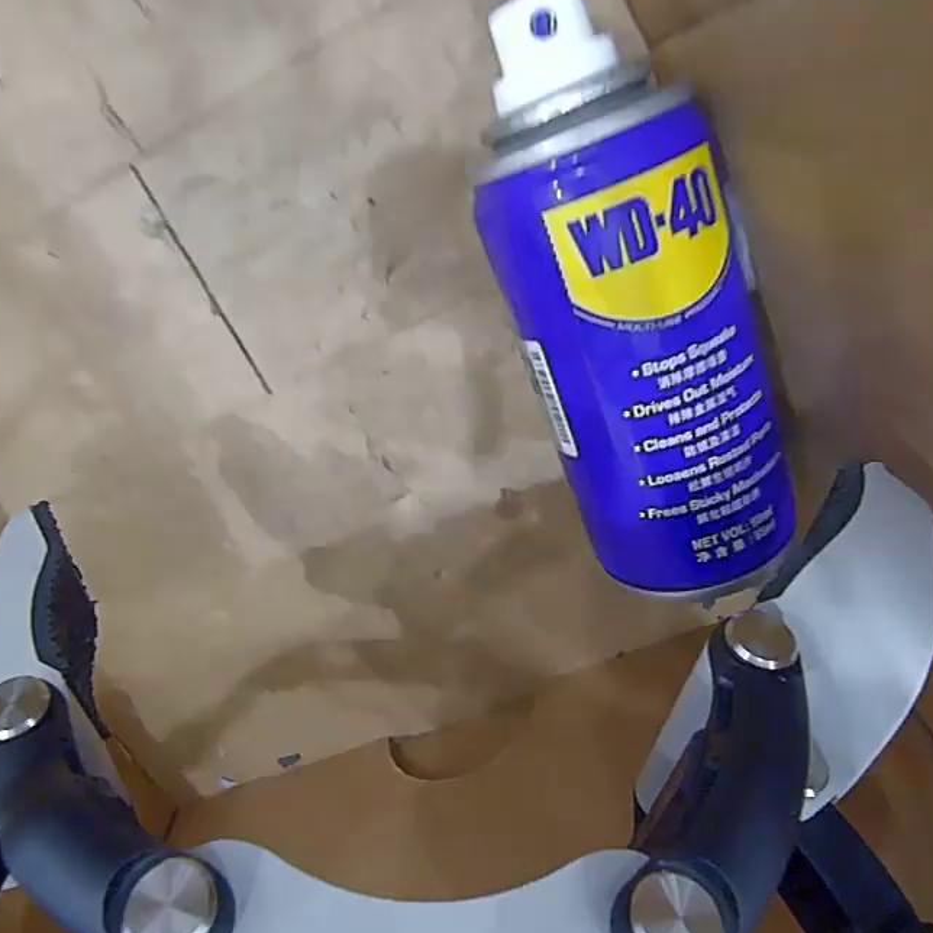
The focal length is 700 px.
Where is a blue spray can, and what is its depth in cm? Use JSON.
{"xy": [642, 335], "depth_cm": 12.0}
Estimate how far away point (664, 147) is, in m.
0.11
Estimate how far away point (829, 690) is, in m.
0.07
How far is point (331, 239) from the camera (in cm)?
16.1
